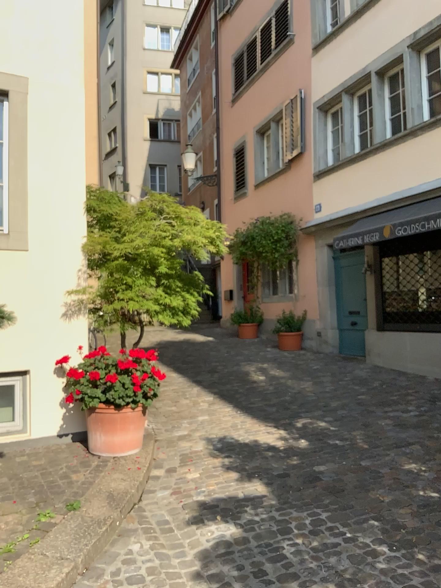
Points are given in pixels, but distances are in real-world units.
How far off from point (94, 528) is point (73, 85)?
12.2ft

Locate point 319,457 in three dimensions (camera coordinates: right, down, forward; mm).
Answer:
(790, 1330, 3982)

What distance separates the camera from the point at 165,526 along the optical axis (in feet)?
9.65

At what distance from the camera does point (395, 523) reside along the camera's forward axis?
9.47 feet

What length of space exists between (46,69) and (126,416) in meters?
3.13

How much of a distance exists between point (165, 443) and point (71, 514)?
1639 millimetres

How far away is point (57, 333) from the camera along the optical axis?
4.37 m

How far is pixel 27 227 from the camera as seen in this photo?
4281mm

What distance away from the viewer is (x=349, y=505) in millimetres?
3119

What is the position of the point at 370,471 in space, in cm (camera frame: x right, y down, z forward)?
(110, 133, 366)

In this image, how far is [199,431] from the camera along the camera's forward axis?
189 inches

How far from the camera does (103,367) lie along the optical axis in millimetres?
4031

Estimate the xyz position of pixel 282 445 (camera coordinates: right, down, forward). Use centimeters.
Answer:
(53, 134, 430)

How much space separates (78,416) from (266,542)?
7.57ft

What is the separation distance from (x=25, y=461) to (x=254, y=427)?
2.17m

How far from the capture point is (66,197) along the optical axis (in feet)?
14.6

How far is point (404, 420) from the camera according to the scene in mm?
4961

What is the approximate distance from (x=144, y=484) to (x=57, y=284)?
1.92 metres
